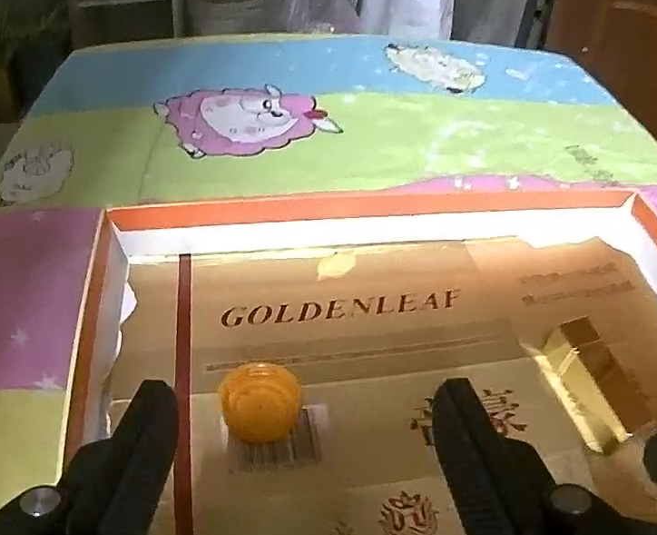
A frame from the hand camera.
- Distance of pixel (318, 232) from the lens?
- Depth: 27.8 cm.
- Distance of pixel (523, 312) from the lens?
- Depth: 26.1 cm.
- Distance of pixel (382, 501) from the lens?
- Depth: 18.6 cm.
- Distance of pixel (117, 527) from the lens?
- Depth: 7.8 cm.
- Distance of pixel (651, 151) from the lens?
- Depth: 41.7 cm.
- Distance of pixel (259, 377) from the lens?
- Depth: 20.4 cm.
